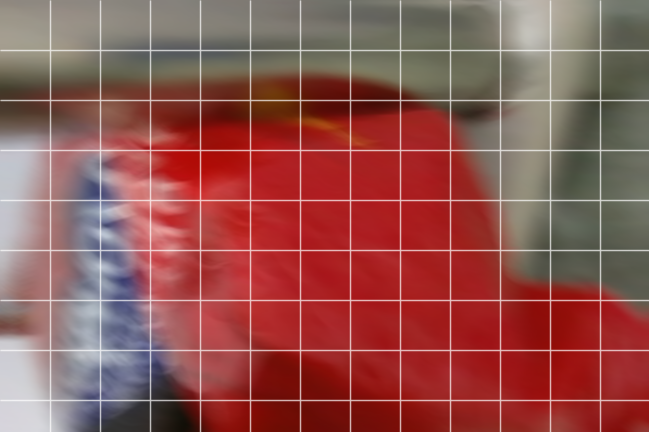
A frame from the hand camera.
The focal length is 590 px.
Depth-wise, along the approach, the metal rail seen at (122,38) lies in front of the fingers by 1.0 centimetres.
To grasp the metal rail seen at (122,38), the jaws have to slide left.
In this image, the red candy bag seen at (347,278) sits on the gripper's right.
